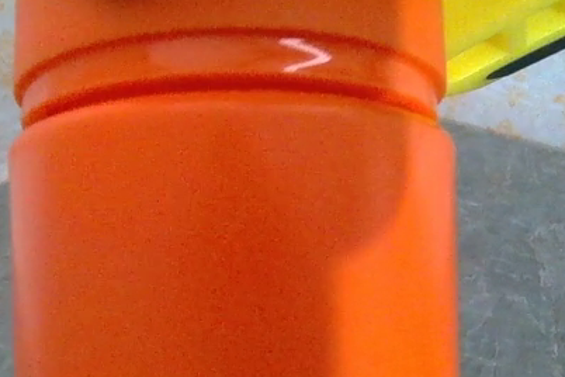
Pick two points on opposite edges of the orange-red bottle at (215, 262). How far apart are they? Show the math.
Physical span ≈ 4.7 cm
Opposite edges: (14, 266), (454, 258)
Apparent span = √((454 − 14)² + (266 − 258)²) = 440 px
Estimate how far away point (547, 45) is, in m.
0.087
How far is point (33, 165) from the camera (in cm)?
5.5
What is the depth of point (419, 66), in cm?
5.5
